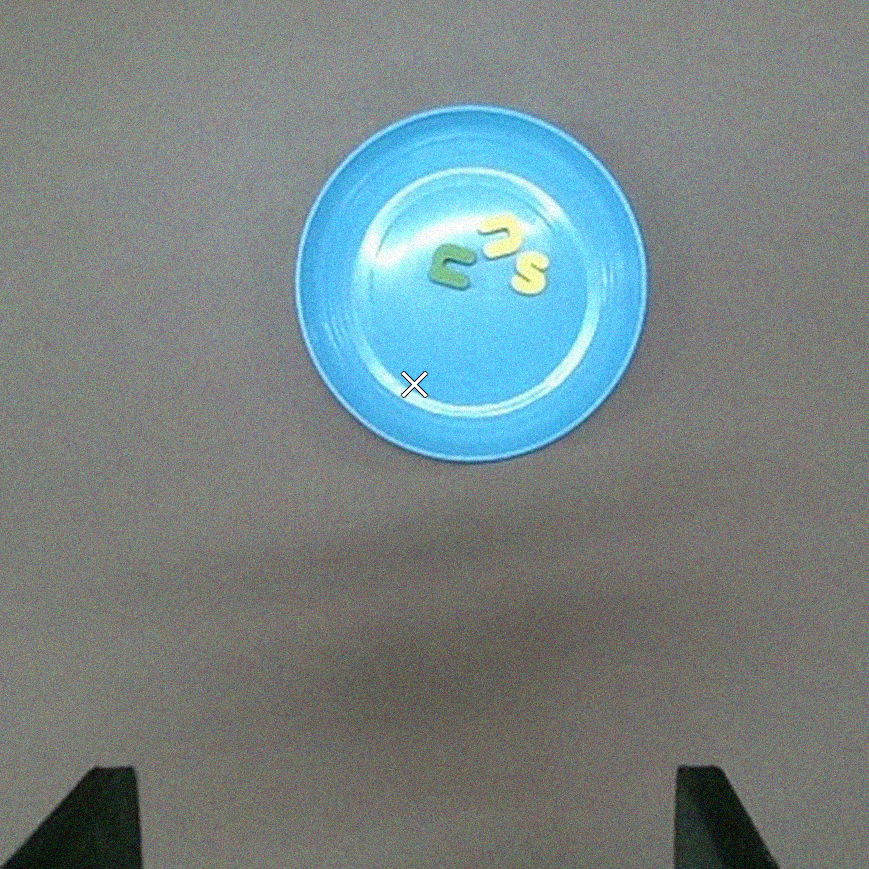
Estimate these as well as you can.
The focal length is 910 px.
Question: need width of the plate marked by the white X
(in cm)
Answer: The estimated width of the plate marked by the white X is 19.9 centimetres.

